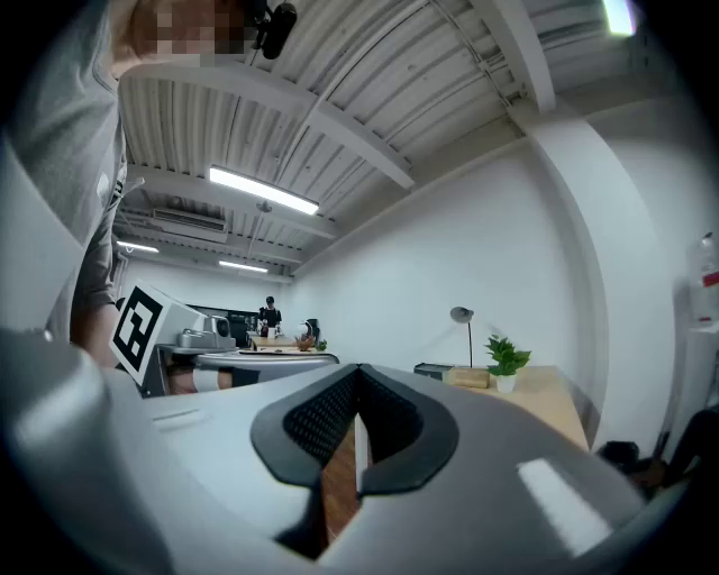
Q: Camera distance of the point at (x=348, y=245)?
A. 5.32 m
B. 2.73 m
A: B
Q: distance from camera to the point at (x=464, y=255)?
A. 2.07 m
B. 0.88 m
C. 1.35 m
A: C
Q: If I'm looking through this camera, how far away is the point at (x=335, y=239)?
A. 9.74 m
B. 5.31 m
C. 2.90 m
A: C
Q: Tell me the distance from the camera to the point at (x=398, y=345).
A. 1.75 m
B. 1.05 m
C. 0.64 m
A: A
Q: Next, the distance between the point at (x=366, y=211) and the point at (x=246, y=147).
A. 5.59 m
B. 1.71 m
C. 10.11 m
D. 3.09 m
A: B
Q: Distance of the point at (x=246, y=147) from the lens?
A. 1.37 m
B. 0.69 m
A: A
